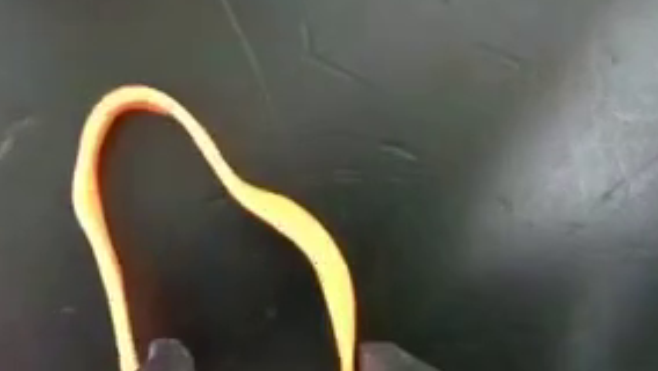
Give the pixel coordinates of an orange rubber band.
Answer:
(251, 353)

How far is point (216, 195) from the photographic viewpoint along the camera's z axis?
112mm

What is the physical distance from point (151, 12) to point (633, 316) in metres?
0.08

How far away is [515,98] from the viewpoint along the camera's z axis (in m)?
0.11

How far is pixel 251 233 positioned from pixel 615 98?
0.176 feet

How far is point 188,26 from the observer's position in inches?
4.37

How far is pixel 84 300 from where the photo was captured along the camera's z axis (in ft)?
0.37

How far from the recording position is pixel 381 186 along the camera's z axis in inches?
4.40

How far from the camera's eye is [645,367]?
0.369 ft

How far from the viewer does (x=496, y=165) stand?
0.11 meters

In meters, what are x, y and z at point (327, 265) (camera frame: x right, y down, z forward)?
(-0.001, 0.012, 0.112)

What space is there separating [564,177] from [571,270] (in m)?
0.01

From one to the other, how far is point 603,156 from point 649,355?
0.095 ft

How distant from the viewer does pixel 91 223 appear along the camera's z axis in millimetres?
111

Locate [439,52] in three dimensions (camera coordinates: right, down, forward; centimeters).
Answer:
(1.5, -1.9, 11.1)
